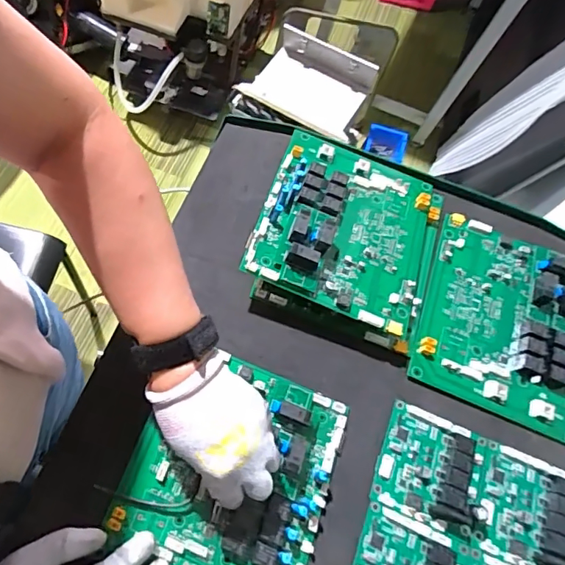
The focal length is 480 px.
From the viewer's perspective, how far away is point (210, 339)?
0.378 metres

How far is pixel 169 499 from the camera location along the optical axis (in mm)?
420

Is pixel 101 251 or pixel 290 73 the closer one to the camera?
pixel 101 251

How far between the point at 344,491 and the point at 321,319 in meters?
0.157

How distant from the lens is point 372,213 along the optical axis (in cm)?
54.3

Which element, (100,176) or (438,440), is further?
(438,440)

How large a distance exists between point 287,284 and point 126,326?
0.174 m

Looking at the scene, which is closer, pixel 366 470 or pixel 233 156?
pixel 366 470

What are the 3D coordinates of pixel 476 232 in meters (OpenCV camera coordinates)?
(0.210, -0.059, 0.581)

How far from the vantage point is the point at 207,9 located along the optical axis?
119.5 centimetres

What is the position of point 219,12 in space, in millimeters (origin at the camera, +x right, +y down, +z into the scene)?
(-169, -706, 1191)

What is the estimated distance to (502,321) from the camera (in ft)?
1.809

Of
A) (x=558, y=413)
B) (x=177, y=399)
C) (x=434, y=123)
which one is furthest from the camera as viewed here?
(x=434, y=123)

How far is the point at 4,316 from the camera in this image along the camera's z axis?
1.146 ft

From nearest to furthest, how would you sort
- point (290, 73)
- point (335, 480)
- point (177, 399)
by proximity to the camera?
point (177, 399), point (335, 480), point (290, 73)

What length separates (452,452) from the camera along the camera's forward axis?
485 mm

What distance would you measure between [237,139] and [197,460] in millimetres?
374

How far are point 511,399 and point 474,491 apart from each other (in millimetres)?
99

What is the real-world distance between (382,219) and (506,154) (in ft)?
3.184

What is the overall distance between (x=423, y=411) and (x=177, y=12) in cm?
120.2

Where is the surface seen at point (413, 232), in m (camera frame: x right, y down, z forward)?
(0.135, -0.057, 0.550)

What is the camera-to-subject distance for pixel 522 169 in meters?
1.303

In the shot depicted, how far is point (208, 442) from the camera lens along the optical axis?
360mm
